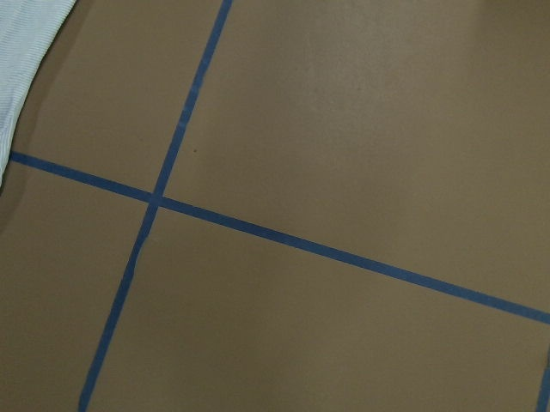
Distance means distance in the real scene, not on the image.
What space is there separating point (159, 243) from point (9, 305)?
14.9cm

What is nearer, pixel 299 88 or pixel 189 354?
pixel 189 354

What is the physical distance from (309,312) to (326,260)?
0.165 feet

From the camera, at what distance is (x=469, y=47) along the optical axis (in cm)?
40.4

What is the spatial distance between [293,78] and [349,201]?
135mm

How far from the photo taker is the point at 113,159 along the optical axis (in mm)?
387

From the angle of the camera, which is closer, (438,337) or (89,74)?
(438,337)

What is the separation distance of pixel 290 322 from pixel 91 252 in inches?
7.80

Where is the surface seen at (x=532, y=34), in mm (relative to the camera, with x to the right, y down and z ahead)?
(263, -175, 406)

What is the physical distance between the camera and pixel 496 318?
372 mm

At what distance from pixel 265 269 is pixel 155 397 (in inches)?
6.01

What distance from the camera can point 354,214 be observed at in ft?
1.25

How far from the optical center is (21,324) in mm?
367

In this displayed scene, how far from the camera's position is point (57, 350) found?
365 millimetres

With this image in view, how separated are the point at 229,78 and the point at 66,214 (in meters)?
0.21

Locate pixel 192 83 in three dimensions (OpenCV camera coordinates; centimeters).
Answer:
(-8.4, -12.1, 39.6)

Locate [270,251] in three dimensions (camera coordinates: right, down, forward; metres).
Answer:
(-0.005, 0.045, 0.377)

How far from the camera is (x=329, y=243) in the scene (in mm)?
379

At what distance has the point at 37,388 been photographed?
0.36 meters

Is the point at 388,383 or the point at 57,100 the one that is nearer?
the point at 388,383

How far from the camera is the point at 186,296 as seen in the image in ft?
1.22
